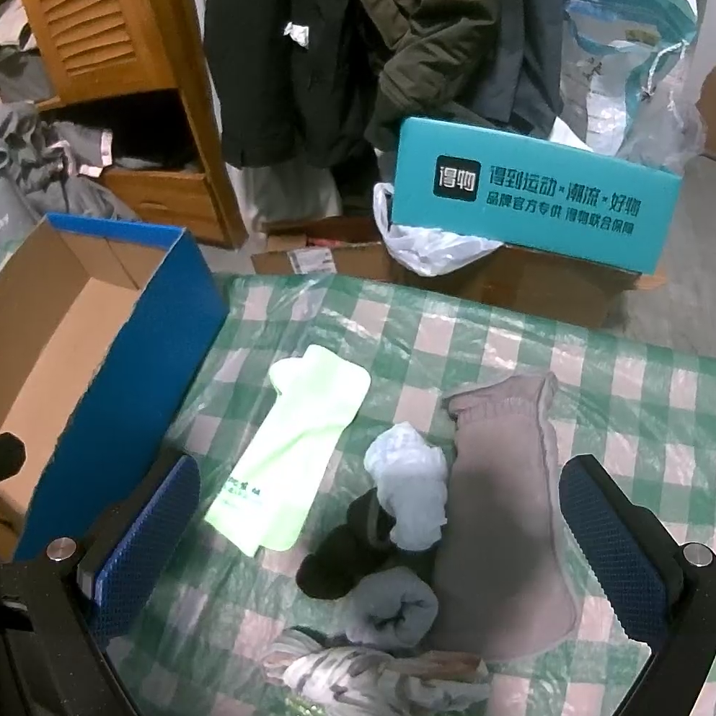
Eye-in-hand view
Operator: Which side should I shove the long mauve sock at <504, 517> from, left or right, so it slides out of the frame across the more distant side edge?
Robot: right
Operator: For a viewer looking at a mirror reflection of this photo, which item sits on the right-hand side, the long mauve sock at <504, 517> or the flat pale green sock at <295, 452>?
Robot: the flat pale green sock
Operator: If the teal box at <533, 200> were knocked straight sideways toward the farther of the photo's left and right edges, which edge would it head for, right or left?
Robot: left
